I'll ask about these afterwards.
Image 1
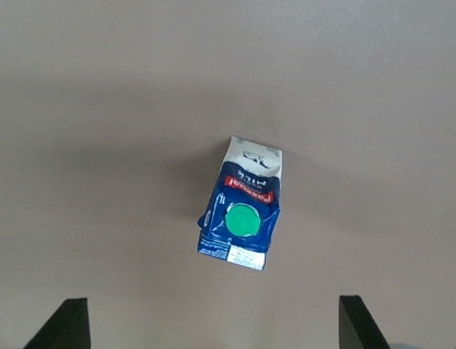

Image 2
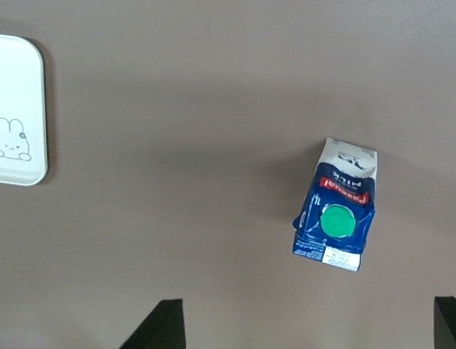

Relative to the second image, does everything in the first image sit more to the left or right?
left
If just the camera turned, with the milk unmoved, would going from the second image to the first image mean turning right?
yes
